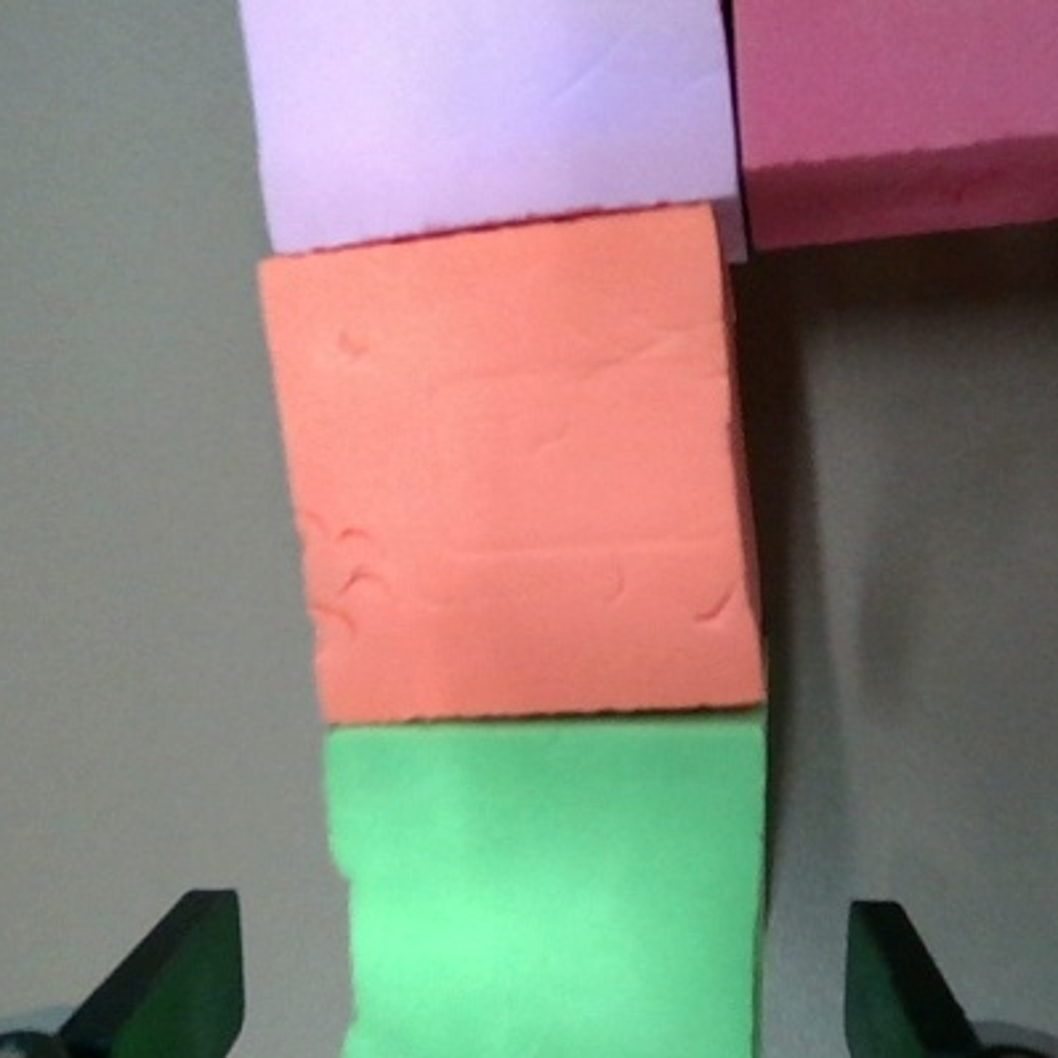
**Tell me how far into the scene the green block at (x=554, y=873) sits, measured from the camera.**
0.132m

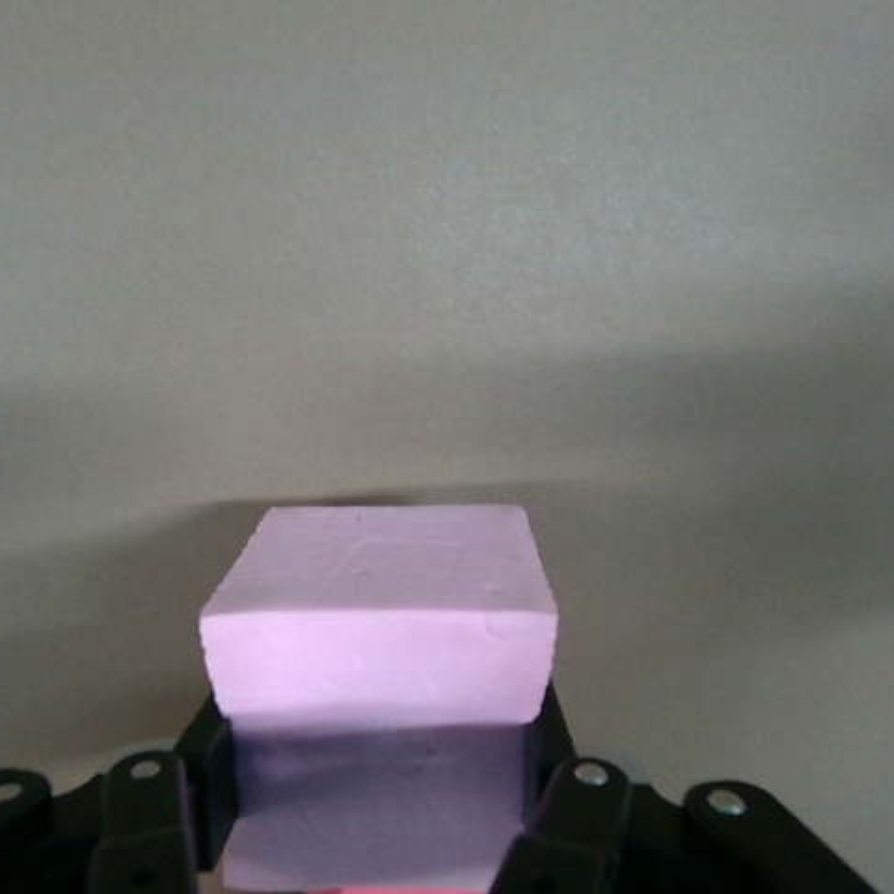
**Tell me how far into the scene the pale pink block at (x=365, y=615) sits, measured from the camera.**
0.127m

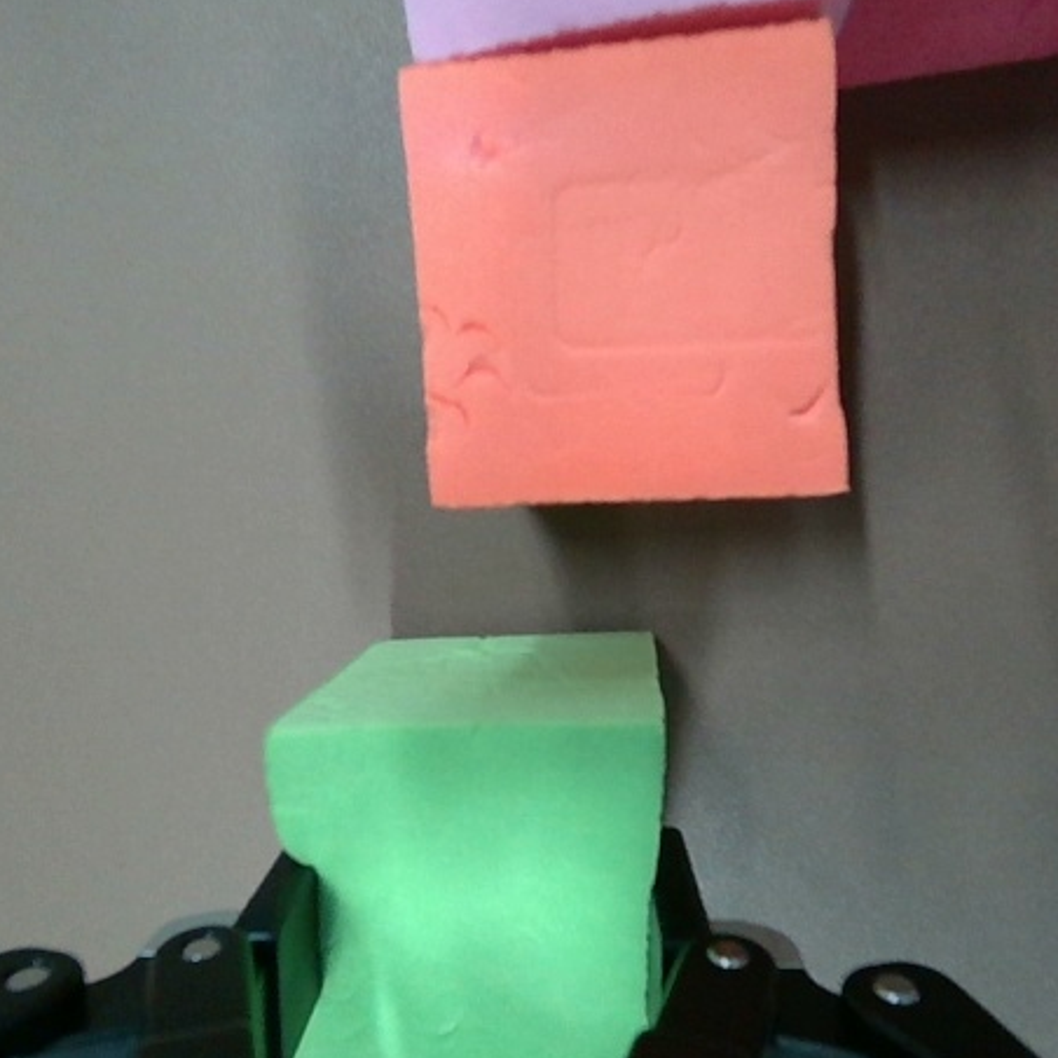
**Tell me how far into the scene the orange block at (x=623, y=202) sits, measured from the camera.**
0.123m

